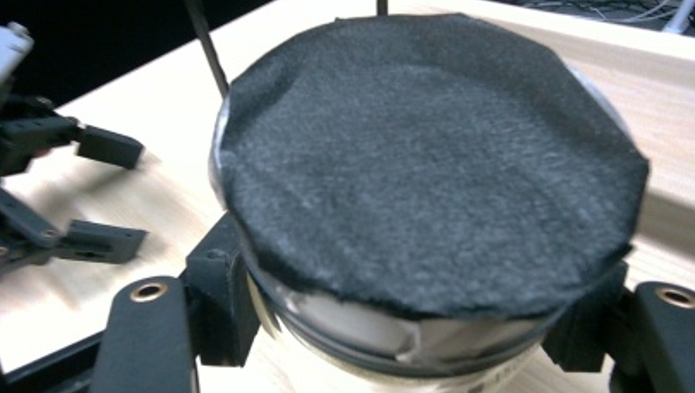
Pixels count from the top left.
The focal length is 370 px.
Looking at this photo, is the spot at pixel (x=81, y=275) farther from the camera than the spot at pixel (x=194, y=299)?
Yes.
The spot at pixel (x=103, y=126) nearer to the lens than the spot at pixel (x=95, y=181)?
No.
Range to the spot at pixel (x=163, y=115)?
338 mm.
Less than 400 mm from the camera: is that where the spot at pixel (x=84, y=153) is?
Yes.
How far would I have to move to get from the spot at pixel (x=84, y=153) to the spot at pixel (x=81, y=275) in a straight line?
95 mm.
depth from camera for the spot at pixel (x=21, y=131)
226 mm.
